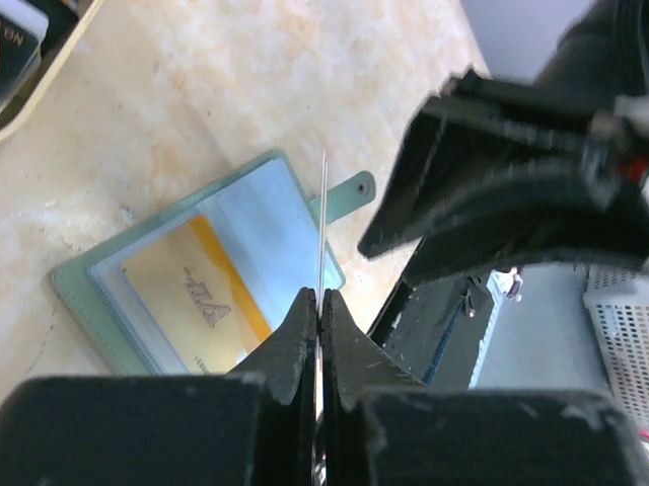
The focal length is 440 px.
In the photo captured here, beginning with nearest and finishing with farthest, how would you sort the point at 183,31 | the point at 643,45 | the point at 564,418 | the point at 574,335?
the point at 564,418
the point at 643,45
the point at 183,31
the point at 574,335

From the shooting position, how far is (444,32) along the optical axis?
1.807 feet

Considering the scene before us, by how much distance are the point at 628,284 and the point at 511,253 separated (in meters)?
0.646

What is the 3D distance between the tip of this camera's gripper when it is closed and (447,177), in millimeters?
93

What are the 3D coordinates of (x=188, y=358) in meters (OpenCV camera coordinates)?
(-0.064, 0.054, 0.203)

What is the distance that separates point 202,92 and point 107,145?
0.229 ft

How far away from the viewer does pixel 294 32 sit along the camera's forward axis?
0.327 meters

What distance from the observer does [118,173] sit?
0.207m

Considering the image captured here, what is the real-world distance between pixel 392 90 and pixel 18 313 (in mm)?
359

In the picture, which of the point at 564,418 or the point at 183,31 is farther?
the point at 183,31

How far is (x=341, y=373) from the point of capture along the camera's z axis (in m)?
0.079

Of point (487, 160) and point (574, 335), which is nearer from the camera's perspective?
point (487, 160)

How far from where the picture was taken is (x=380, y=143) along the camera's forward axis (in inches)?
15.30

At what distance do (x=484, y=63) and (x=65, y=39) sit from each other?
613 mm

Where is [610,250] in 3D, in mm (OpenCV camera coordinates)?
(119, 3, 181)

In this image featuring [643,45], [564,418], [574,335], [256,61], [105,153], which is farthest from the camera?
[574,335]

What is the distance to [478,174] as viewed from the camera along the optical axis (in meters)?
0.185

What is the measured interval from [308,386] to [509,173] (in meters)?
0.126

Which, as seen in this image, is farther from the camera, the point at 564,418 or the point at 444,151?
the point at 444,151

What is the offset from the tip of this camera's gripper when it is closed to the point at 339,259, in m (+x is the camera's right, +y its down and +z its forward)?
(0.012, -0.007, 0.167)

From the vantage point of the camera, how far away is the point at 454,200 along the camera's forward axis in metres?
0.188

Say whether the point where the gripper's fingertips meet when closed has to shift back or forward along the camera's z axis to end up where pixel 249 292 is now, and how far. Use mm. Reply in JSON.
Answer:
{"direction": "forward", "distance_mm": 91}

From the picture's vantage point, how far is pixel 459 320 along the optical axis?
0.422 meters

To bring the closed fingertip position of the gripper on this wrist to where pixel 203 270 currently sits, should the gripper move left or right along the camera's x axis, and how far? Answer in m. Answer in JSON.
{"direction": "left", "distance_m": 0.059}

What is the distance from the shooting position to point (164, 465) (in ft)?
0.095

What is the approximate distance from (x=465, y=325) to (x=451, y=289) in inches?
1.54

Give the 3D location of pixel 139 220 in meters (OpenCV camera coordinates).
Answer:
(-0.090, -0.011, 0.211)
